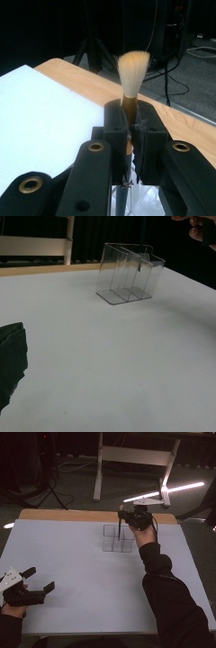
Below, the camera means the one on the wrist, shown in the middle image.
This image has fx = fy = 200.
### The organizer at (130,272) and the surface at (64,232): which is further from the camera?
The surface at (64,232)

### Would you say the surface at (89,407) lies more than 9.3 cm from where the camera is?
Yes

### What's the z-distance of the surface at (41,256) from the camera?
About 219.1 cm

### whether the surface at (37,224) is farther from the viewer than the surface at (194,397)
Yes

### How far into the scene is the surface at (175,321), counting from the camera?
About 38.0 cm

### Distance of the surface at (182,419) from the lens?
About 20.3 cm

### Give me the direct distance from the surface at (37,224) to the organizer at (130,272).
About 187.0 cm

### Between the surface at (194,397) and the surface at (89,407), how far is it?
About 12.7 cm

